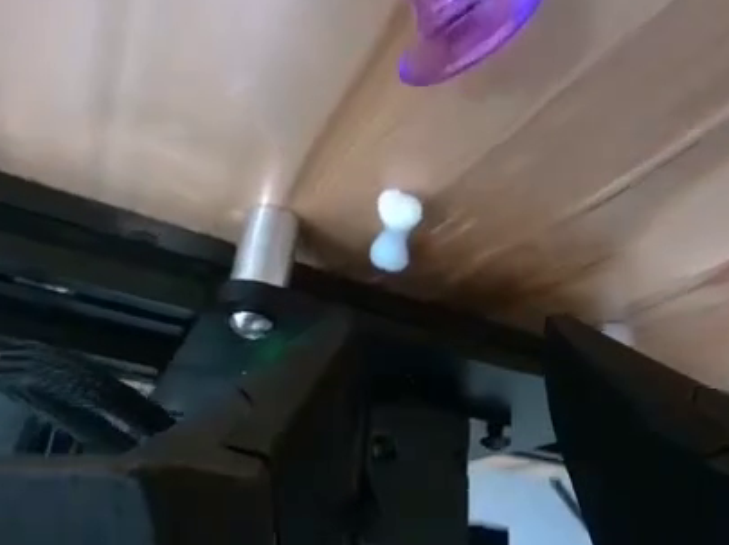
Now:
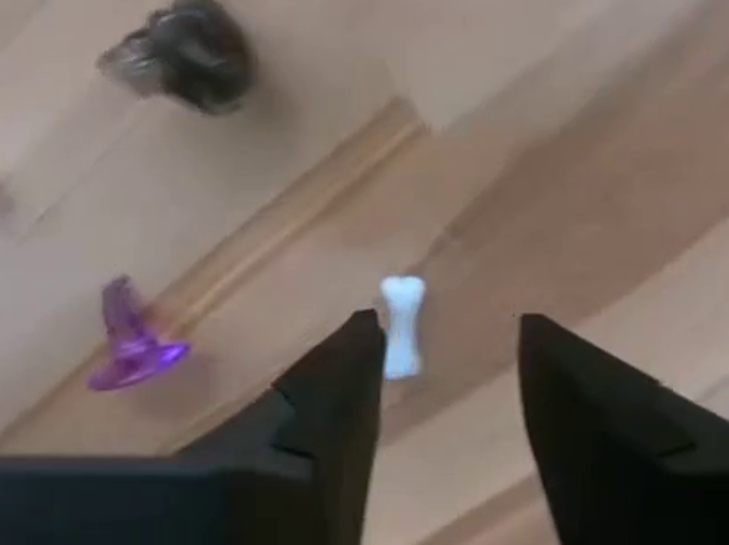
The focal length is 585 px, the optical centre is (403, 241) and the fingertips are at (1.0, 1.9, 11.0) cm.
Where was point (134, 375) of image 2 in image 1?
[474, 49]
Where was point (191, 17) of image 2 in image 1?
out of view
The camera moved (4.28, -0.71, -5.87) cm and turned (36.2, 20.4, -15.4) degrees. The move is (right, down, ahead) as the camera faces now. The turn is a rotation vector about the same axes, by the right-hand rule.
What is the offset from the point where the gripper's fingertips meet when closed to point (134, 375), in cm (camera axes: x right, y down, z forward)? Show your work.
In image 1: (474, 49)
Lens distortion: small
Without the rotation = (474, 49) rotated by (-36.2, -20.4, 15.4) degrees = (255, 428)
Shift in x = 255 − 134 = 121 px
Pixels from centre = 255 − 403 = -148 px
Depth = (focal length × move right − pixels from centre × move ahead) / shift = (585 × 4.28 − (-148) × (-5.87)) / 121 = (2503.8 − 868.76) / 121 = 1635.04 / 121 = 13.5 cm
Right of the camera = (x − centre x) × depth / focal length = (134 − 403) × 13.5 / 585 = -6.2 cm
Down from the camera = (y − centre y) × depth / focal length = (375 − 241) × 13.5 / 585 = 3.1 cm
From the fingertips = (right, down, depth) − fingertips = (-6.2, 3.1, 13.5) − (1.0, 1.9, 11.0) = (-7.2, 1.2, 2.5) cm
Between the fingers? no
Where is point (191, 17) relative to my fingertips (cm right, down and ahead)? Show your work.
In image 1: out of view, so can't triangulate
Depth by eye ≈ 10.5 cm
Right of the camera = (x − centre x) × depth / focal length = (191 − 403) × 10.5 / 585 = -3.8 cm
Down from the camera = (y − centre y) × depth / focal length = (17 − 241) × 10.5 / 585 = -4.0 cm
From the fingertips = (right, down, depth) − fingertips = (-3.8, -4.0, 10.5) − (1.0, 1.9, 11.0) = (-4.8, -5.9, -0.5) cm
Between the fingers? no
